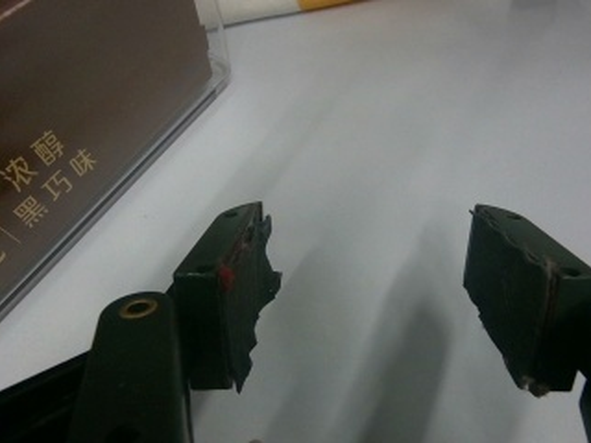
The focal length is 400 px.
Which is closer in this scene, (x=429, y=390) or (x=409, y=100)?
(x=429, y=390)

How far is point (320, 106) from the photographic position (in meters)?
0.155

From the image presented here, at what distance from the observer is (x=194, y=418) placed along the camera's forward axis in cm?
10.3

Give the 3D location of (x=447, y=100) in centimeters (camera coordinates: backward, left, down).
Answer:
(-15.6, -6.1, -4.9)

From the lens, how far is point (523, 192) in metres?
0.135

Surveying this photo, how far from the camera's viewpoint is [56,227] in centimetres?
11.6

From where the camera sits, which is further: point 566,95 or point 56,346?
point 566,95

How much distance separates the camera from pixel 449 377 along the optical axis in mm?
106

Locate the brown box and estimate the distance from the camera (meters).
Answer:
[41, 139], 0.101 meters

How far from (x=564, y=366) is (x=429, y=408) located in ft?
0.148

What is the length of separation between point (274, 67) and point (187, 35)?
0.045 meters

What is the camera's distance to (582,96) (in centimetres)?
15.7

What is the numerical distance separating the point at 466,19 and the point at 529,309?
0.533 feet

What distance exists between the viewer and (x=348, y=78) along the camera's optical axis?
0.163m

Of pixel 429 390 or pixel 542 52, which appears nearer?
pixel 429 390

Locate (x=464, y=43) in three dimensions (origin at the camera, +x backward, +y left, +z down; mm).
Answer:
(-173, -76, -80)

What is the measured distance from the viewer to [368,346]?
11.1 cm

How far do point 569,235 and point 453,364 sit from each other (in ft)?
0.205
